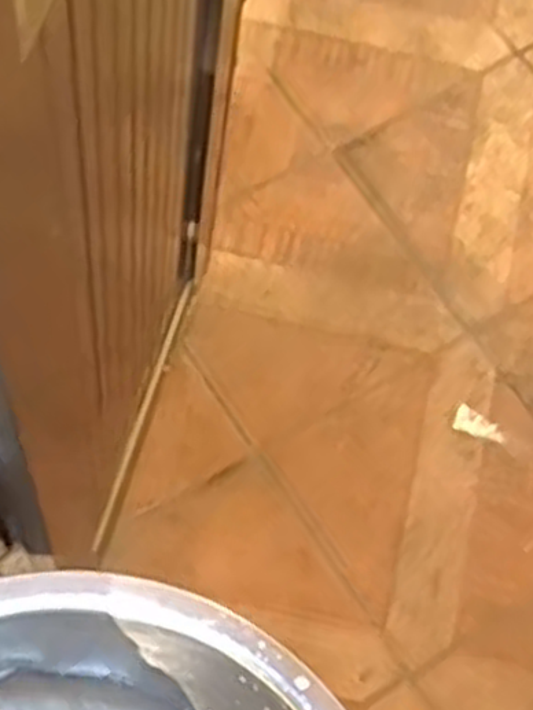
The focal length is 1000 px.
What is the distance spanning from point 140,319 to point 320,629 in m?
0.388

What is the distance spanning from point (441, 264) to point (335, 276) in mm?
134

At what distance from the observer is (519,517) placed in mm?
1166

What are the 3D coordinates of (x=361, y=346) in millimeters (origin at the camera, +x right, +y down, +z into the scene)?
(114, -6, 1253)

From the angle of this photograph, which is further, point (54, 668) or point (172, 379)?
point (172, 379)

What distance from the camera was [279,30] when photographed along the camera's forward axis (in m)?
1.457

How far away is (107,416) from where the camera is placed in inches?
42.57

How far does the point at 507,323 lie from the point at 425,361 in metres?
0.114

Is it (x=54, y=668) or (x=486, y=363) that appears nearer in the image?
(x=54, y=668)

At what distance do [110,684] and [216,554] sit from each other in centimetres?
54.3

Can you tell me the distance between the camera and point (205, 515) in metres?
1.122

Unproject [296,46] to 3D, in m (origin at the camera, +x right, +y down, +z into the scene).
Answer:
(0.035, -0.401, 1.448)

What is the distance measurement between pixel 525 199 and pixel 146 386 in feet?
1.913

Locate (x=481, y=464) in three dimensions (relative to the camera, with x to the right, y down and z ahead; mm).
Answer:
(249, 130, 1184)

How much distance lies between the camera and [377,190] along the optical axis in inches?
53.68

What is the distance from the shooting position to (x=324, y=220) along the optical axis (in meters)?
1.329

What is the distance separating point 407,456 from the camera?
1.181 m

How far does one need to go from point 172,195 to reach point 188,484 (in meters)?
0.331

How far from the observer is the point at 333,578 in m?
1.103

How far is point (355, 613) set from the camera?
1086 mm
